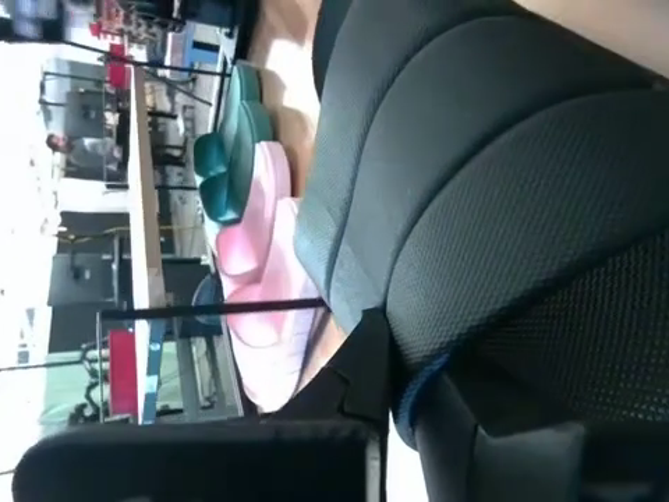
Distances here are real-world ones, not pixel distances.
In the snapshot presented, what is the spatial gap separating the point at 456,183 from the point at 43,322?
14.669ft

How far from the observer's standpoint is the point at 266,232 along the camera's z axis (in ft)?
1.590

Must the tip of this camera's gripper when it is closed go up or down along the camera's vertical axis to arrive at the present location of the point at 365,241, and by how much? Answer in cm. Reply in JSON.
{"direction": "up", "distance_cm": 2.2}

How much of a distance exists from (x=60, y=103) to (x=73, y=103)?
0.100 metres

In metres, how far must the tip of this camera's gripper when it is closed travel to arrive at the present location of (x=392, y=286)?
0.014

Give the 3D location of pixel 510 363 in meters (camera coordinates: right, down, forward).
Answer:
(0.032, 0.020, 0.080)

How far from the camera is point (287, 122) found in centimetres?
50.3

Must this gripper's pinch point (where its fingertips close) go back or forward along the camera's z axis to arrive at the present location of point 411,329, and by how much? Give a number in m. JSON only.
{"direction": "back", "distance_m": 0.020}

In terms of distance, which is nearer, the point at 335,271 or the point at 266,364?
the point at 335,271

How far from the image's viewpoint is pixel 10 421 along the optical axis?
11.355 ft

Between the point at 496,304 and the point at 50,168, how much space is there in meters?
4.996

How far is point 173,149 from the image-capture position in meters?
4.854

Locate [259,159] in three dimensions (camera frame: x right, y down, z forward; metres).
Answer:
(-0.079, -0.098, 0.490)

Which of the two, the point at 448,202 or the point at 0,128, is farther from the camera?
the point at 0,128

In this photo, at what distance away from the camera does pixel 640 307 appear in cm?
7.0

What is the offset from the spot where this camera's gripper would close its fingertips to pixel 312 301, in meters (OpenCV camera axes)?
(-0.036, 0.025, 0.290)

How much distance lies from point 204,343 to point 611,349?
403.2cm

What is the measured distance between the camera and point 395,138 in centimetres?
11.3

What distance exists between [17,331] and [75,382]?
0.623 meters

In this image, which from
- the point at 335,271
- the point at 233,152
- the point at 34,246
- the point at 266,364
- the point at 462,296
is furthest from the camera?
the point at 34,246

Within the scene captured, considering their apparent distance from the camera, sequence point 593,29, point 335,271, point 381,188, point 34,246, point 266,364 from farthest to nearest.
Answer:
point 34,246, point 266,364, point 593,29, point 335,271, point 381,188

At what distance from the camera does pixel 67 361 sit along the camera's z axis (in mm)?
3739

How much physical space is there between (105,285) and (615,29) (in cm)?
449.2

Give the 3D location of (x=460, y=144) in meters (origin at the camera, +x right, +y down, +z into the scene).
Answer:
(0.027, -0.023, 0.096)

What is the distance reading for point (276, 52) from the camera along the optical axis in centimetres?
54.1

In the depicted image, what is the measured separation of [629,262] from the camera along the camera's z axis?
0.231ft

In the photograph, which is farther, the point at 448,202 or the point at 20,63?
the point at 20,63
